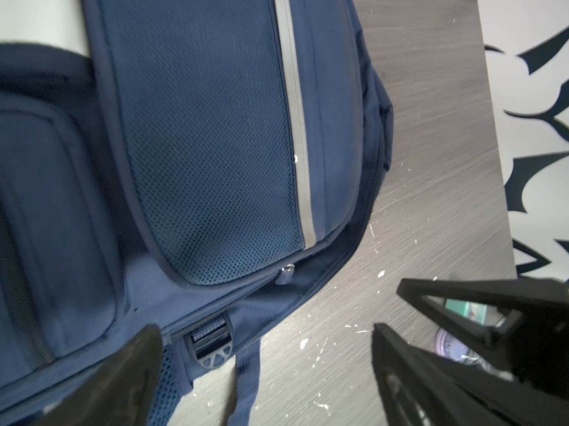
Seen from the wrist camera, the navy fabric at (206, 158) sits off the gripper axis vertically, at 5.1 cm up.
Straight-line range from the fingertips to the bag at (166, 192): 7.8 cm.
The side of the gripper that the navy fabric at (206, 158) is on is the left.
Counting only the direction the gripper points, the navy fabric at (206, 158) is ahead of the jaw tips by 6.5 cm.
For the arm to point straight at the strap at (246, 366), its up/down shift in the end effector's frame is 14.6 cm down.
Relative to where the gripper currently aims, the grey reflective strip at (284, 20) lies 1.6 cm right and 11.8 cm up.
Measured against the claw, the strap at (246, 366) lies left.
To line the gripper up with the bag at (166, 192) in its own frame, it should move 4.7 cm left and 3.9 cm up.
